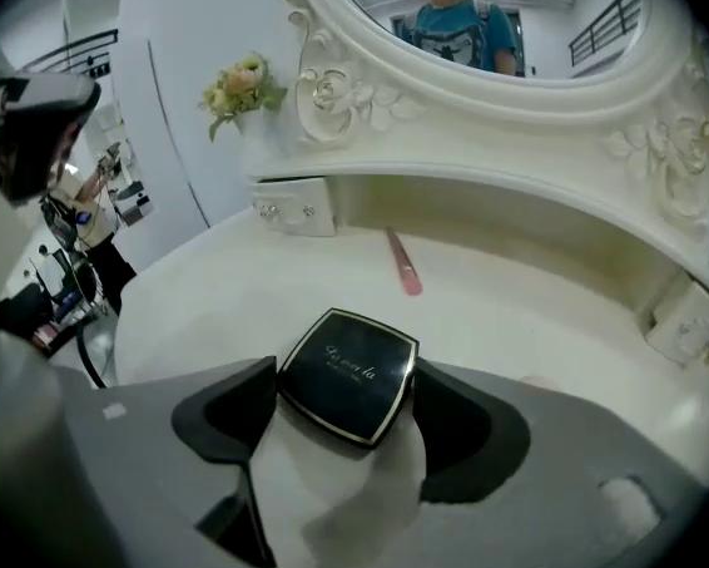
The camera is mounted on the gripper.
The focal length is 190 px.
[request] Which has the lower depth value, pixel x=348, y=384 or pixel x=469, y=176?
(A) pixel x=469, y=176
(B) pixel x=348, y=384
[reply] B
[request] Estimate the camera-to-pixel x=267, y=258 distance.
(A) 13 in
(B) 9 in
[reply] B
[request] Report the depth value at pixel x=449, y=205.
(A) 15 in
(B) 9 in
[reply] B
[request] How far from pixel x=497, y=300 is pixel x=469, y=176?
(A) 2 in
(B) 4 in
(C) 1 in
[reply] B
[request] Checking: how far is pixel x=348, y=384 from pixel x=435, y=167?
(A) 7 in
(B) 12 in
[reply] A
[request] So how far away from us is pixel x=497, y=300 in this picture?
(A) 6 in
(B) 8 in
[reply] A
